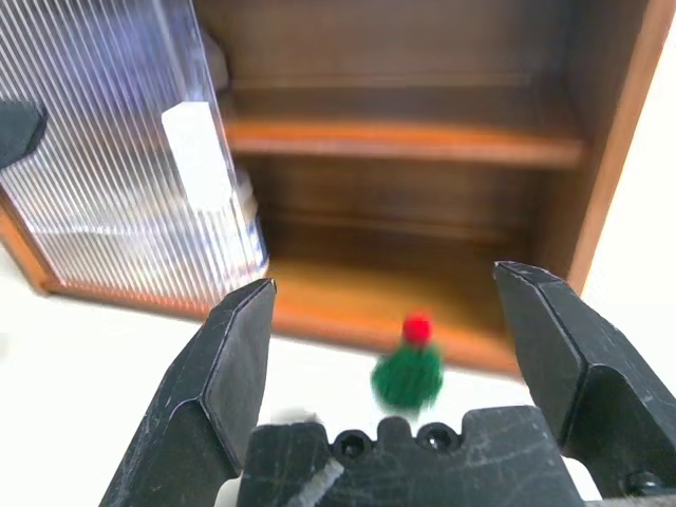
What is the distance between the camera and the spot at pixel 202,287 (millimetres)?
About 480 millimetres
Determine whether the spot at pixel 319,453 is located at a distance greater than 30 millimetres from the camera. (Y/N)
Y
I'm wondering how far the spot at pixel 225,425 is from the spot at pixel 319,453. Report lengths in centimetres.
About 2.0 centimetres
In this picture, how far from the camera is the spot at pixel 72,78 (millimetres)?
About 363 millimetres
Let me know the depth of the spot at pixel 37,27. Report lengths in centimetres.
About 34.3 centimetres
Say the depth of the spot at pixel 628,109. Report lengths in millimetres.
About 234 millimetres
